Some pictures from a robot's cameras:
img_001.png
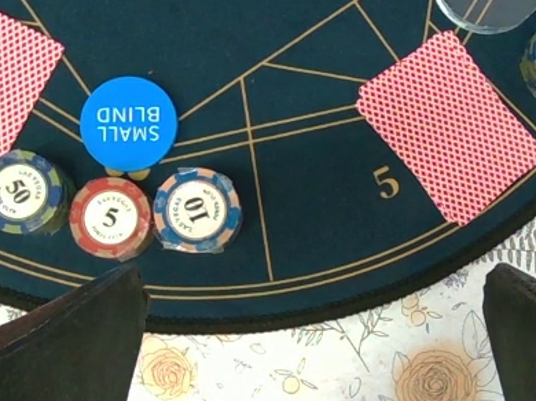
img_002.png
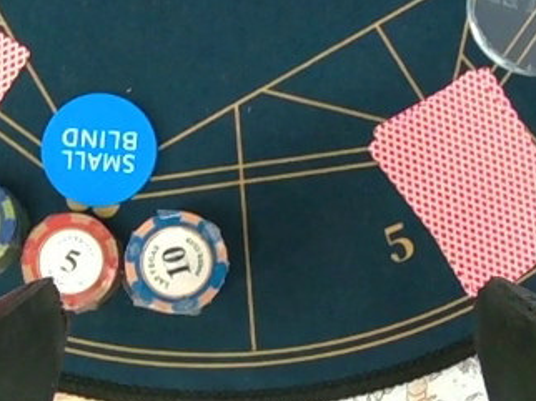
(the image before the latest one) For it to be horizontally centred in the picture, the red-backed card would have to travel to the left.
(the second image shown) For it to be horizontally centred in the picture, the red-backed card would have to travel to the left.
